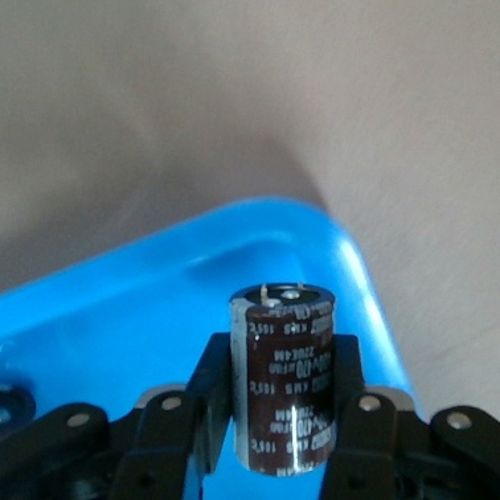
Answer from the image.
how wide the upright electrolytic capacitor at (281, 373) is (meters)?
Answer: 0.027 meters
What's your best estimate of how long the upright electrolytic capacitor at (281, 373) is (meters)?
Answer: 0.050 meters
